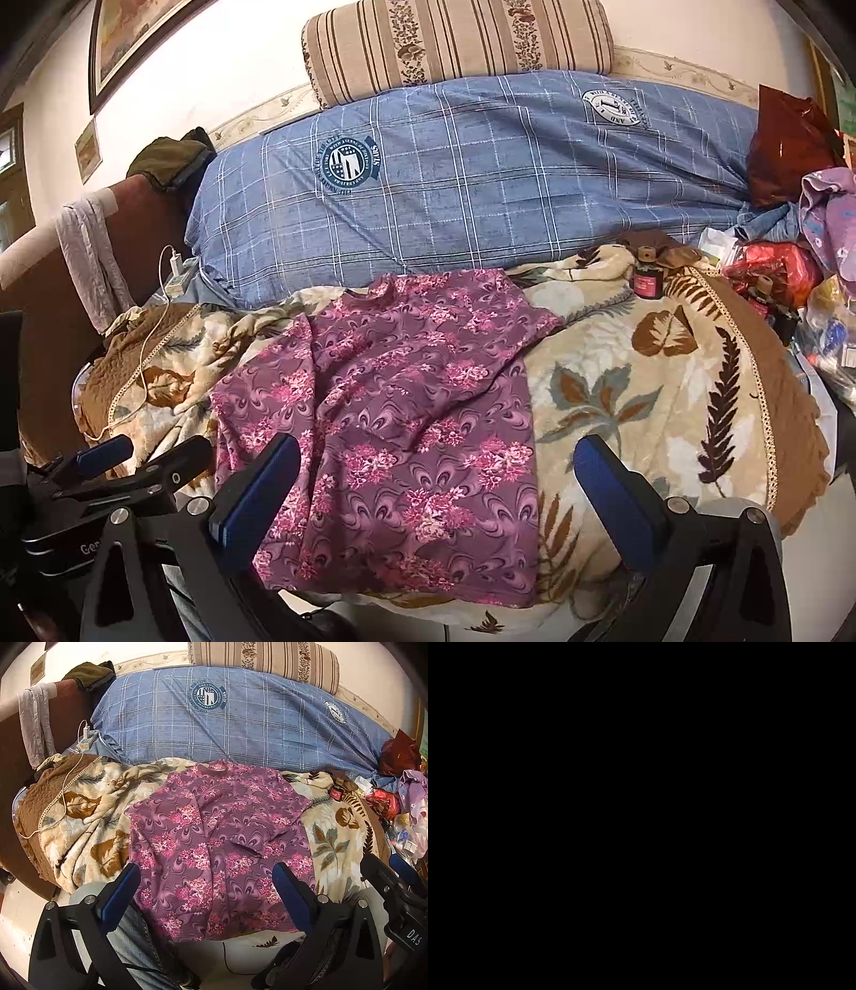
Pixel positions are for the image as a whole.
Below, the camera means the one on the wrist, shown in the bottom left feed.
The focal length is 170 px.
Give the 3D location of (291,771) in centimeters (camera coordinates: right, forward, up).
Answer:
(33.5, 56.4, 18.1)

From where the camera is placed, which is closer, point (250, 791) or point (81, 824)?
point (81, 824)

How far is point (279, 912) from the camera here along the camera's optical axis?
25.1 centimetres

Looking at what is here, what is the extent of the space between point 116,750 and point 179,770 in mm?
304

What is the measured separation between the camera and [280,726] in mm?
516

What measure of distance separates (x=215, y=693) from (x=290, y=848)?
577 mm

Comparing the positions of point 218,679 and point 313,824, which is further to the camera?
point 218,679

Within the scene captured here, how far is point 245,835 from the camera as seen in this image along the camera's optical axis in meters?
0.310

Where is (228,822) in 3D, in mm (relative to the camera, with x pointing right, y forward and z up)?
(51, 380, -11)

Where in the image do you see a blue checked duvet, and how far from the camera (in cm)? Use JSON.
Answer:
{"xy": [241, 721], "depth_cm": 52.8}

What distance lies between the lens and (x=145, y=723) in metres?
0.546

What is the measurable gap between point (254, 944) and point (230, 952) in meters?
0.229

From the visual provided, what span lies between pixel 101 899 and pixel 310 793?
2.082 feet

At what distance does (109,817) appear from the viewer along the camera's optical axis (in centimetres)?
39.3

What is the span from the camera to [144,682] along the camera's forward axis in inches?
18.85

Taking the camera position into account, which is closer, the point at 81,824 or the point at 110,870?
the point at 110,870

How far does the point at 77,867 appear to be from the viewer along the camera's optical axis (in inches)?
11.22

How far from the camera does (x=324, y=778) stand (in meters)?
0.518
